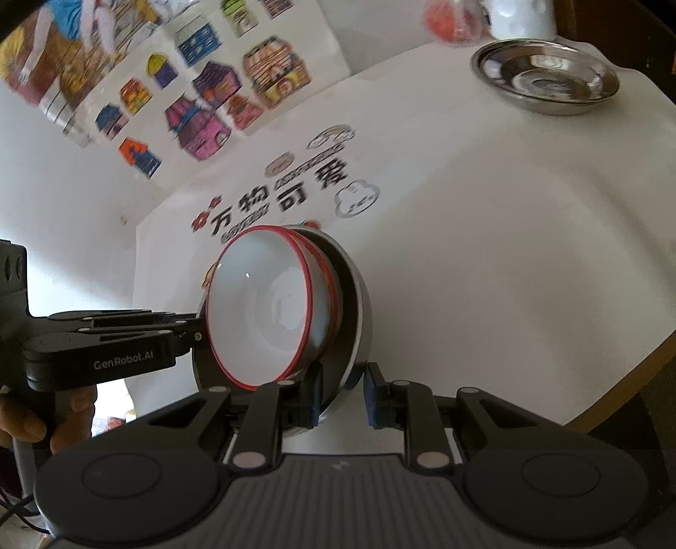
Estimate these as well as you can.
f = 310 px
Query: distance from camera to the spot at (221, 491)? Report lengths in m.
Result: 0.045
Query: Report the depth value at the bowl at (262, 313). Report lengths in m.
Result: 0.171
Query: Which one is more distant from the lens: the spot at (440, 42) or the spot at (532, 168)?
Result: spot at (440, 42)
